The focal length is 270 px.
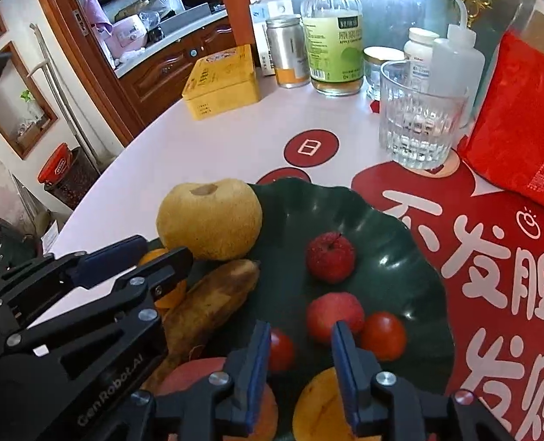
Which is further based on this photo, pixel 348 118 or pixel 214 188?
pixel 348 118

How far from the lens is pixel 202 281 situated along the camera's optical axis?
0.538ft

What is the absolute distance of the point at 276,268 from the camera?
0.190 meters

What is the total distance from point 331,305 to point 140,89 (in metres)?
1.253

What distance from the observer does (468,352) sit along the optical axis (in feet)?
0.418

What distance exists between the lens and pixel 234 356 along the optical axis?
0.091 meters

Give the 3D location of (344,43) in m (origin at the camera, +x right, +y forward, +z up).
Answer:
(0.078, 0.257, 0.217)

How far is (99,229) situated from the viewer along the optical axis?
0.285 m

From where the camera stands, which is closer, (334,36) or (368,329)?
(368,329)

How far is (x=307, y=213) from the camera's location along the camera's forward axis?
19.6 centimetres

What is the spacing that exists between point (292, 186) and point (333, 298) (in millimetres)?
97

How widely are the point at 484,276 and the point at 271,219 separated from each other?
0.177 metres

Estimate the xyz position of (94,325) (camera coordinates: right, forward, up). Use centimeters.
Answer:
(-6.8, 7.7, -3.5)

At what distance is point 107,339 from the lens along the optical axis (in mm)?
70

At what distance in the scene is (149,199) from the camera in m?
0.288

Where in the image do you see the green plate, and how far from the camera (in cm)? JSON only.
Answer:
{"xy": [391, 239], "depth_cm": 16.6}

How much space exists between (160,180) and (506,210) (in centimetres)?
37.8
